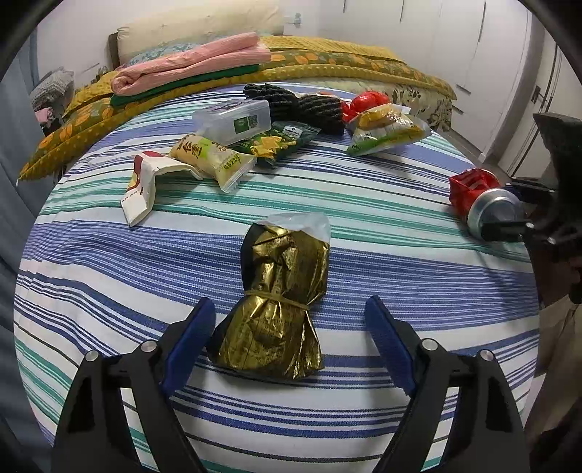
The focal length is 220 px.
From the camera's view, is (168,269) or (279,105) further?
(279,105)

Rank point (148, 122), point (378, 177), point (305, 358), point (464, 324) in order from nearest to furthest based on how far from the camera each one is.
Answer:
point (305, 358), point (464, 324), point (378, 177), point (148, 122)

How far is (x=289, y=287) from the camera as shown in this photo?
0.340 feet

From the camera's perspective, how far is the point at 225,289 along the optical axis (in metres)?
0.126

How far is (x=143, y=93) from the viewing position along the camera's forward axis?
0.284 meters

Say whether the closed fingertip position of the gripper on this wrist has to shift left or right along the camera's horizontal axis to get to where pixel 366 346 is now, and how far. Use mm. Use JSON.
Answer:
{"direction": "right", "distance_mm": 43}

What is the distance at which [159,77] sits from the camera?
0.273m

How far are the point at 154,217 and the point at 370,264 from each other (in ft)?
0.543

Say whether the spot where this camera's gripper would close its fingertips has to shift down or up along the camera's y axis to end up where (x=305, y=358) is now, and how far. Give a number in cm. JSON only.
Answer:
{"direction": "down", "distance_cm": 1.8}

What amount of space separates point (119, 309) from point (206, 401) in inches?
3.21

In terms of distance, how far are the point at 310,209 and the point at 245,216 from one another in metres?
0.049

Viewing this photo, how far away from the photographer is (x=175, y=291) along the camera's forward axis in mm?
122

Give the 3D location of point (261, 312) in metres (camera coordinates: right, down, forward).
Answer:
(-0.012, 0.030, 0.096)

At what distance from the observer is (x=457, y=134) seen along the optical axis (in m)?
1.384

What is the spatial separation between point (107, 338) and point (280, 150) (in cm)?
20.1

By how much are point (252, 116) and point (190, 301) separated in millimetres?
167

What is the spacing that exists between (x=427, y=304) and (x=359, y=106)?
0.263m

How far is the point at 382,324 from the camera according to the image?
91 millimetres

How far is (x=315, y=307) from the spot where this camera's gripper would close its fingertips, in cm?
1.7

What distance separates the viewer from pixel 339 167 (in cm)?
20.4

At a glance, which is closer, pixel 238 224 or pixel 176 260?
pixel 176 260

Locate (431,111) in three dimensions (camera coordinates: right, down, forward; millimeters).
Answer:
(711, -667, 799)

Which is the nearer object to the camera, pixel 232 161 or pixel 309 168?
pixel 232 161

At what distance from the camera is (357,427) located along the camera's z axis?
8.2 cm

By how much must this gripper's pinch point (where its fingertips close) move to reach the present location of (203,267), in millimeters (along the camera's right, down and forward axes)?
(-54, -20, 3)

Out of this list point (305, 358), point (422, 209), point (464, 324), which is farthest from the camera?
point (422, 209)

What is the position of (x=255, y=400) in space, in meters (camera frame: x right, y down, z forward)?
(-0.017, 0.078, 0.090)
